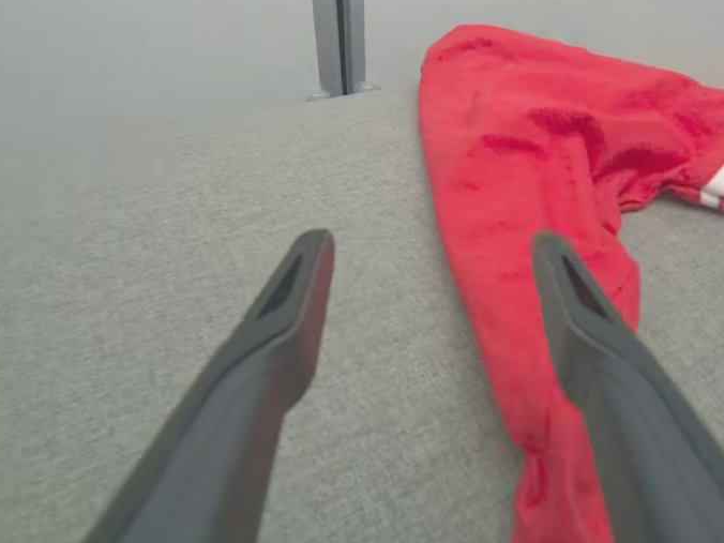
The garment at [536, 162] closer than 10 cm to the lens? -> Nope.
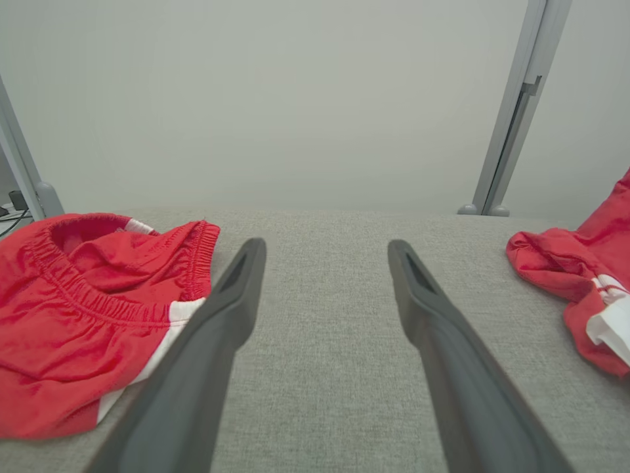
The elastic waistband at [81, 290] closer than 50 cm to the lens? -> Yep.
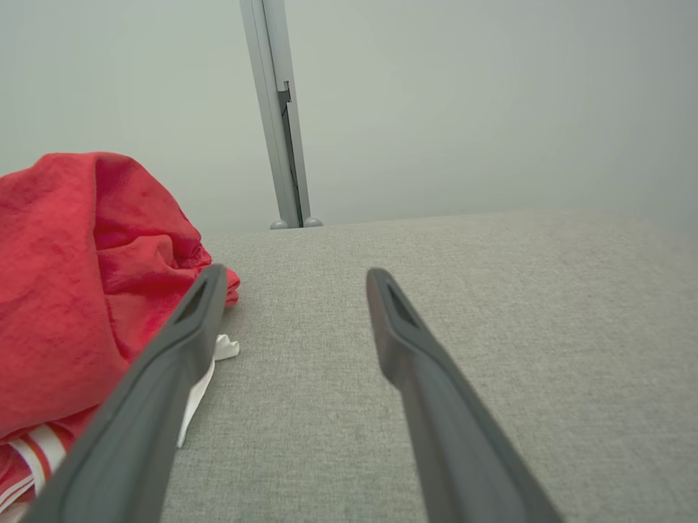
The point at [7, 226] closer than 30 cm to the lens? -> Yep.
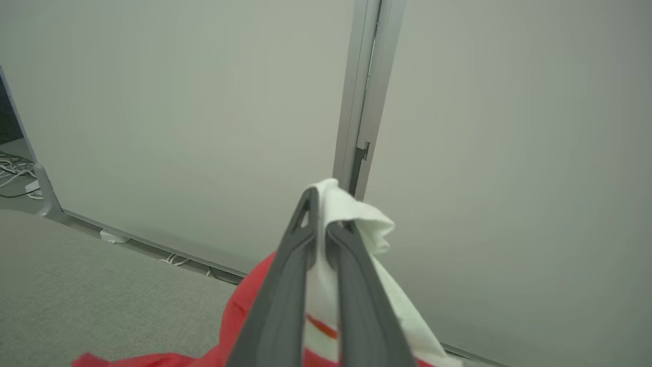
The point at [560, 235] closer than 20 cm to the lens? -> Nope.
